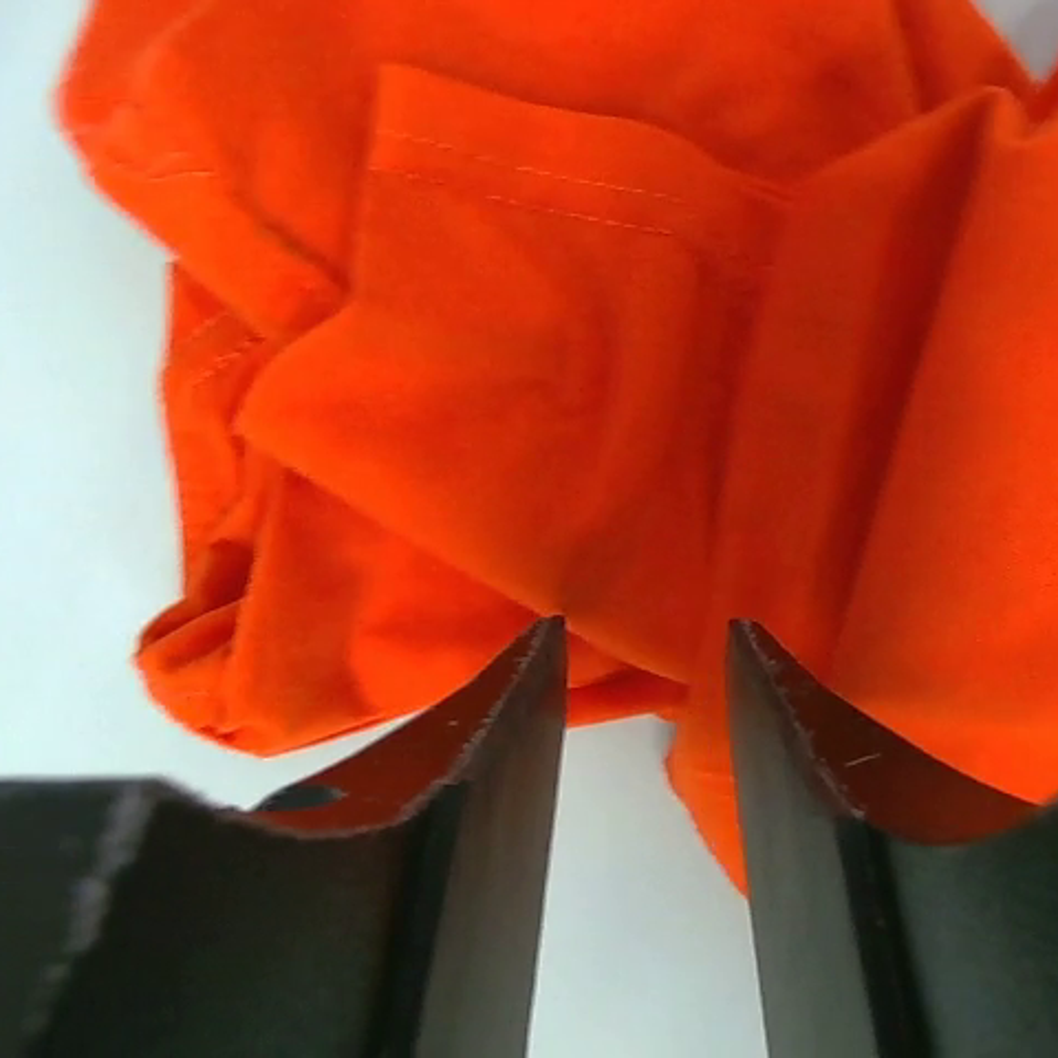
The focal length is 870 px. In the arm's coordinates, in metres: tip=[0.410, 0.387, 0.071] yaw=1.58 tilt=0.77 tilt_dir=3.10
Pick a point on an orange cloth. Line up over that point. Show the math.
Orange cloth: at (653, 320)
Where the gripper would land: (637, 611)
Error right in the picture ≈ 0.003 m
Error up in the picture ≈ 0.053 m
Picture right, in the arm's axes = (cos(yaw), sin(yaw)) = (cos(1.58), sin(1.58)) = (-0.009, 1.000)
Picture up, in the arm's axes = (-sin(yaw), cos(yaw)) = (-1.000, -0.009)
Move = error right × picture right + error up × picture up = 0.003 × (-0.009, 1.000) + 0.053 × (-1.000, -0.009) = (-0.053, 0.003) m
Target = tip + move = (0.410, 0.387) + (-0.053, 0.003) = (0.357, 0.390) m
Distance to move = √((-0.053)² + 0.003²) = 0.053 m
Already lined up (within 0.02 m)? 0.053 ≥ 0.02, so no
